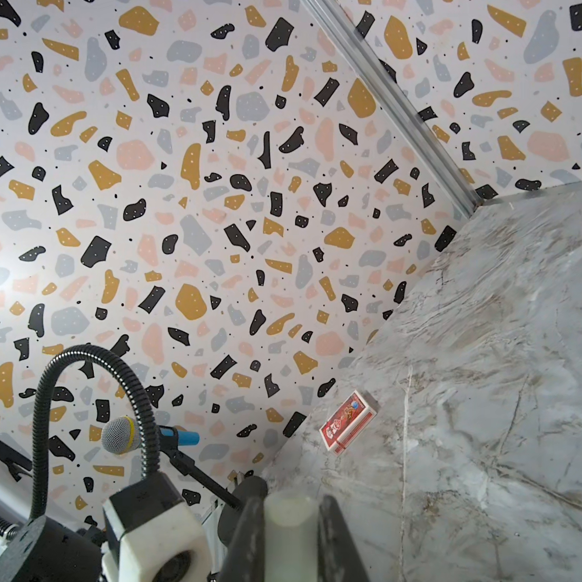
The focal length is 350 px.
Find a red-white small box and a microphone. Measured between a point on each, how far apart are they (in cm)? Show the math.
Red-white small box: pixel (353, 413), depth ~ 54.7 cm
Microphone: pixel (121, 440), depth ~ 51.8 cm
Gap in the image plane ~ 34.4 cm
Depth gap = 54.7 - 51.8 = 2.9 cm
Total distance = sqrt(gap in the image plane**2 + depth gap**2) = sqrt(34.4**2 + 2.9**2) = 34.5 cm
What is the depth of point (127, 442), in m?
0.521
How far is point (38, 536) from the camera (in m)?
0.207
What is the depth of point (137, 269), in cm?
66.4
